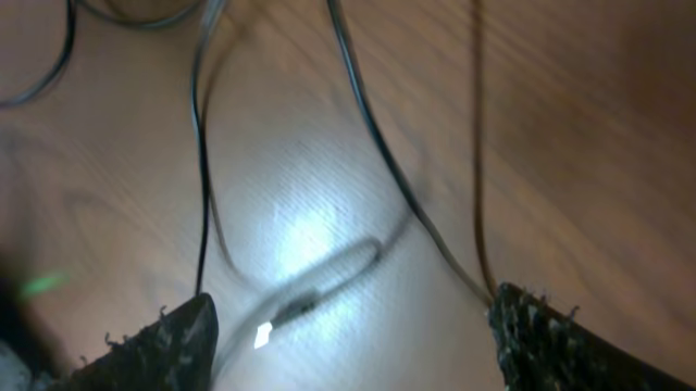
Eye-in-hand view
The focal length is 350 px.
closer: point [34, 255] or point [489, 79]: point [489, 79]
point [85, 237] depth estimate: 32 centimeters
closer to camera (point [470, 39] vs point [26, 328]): point [470, 39]
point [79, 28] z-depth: 28 centimeters
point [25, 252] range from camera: 35 centimeters
